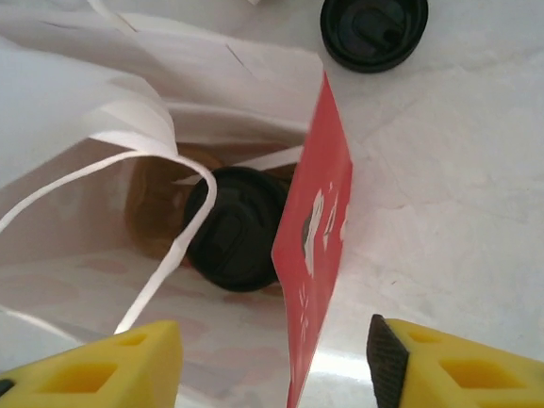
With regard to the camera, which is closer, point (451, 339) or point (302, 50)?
point (451, 339)

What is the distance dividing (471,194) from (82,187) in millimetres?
336

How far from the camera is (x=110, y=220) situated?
1.102 ft

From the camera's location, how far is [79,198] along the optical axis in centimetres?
29.7

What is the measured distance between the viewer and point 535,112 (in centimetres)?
32.0

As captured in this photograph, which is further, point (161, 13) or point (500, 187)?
point (161, 13)

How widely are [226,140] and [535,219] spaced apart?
279 millimetres

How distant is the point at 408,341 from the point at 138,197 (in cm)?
32.6

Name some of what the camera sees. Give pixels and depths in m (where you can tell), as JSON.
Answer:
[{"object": "gift bag", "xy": [317, 227]}, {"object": "takeout coffee", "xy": [238, 229], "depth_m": 0.249}]

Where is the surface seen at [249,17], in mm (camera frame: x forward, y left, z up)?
(378, 23, 193)

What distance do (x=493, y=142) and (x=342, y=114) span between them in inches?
5.35

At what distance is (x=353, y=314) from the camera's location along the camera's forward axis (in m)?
0.357

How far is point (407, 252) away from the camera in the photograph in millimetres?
345

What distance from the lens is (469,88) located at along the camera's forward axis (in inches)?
13.04

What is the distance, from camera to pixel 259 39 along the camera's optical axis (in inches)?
14.82

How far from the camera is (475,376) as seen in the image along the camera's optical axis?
71mm

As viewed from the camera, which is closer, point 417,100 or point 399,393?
point 399,393

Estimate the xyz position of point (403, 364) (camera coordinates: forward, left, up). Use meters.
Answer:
(0.070, -0.025, -0.030)
